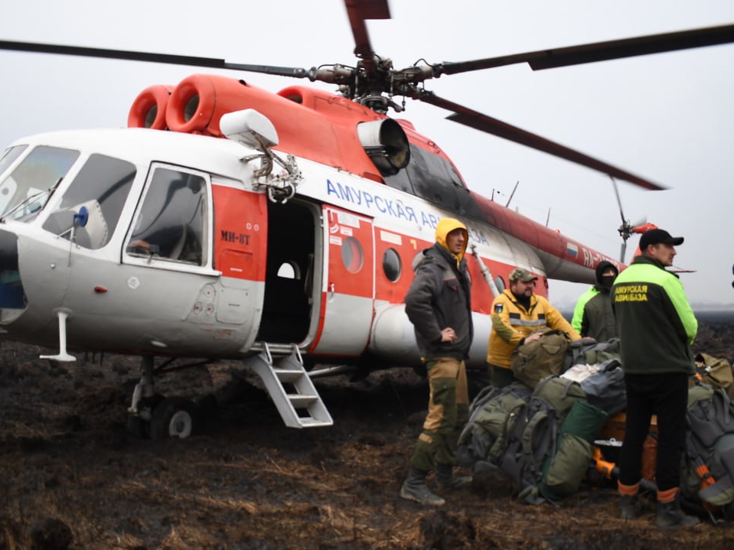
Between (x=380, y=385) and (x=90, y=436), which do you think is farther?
(x=380, y=385)

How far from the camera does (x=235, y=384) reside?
8896mm

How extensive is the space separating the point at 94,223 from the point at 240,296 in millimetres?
1382

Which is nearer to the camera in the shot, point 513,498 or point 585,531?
point 585,531

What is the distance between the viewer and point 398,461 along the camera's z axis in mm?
6031

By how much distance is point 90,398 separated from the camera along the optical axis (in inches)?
339

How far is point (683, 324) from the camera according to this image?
4288 millimetres

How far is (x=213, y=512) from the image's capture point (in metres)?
4.24

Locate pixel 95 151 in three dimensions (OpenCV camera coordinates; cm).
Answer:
(-219, -100, 564)

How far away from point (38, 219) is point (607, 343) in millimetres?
4501

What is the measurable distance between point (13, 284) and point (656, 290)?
14.6ft

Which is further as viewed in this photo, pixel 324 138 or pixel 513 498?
pixel 324 138

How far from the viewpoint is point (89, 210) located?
5471 millimetres

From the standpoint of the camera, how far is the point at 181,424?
21.0ft

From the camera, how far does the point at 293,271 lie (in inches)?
383

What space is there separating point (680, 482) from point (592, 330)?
9.70 ft

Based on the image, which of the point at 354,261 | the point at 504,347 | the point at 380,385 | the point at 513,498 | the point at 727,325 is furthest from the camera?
the point at 727,325

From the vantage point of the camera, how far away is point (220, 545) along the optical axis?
3617 mm

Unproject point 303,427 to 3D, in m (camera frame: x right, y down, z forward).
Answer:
(-0.61, 1.46, 6.67)

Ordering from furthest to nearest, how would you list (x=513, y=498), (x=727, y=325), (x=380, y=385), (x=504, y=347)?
(x=727, y=325), (x=380, y=385), (x=504, y=347), (x=513, y=498)

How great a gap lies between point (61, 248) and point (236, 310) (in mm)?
1579

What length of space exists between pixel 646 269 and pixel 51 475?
4256 millimetres

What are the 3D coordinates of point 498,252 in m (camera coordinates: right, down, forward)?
(1.87, -0.33, 10.01)
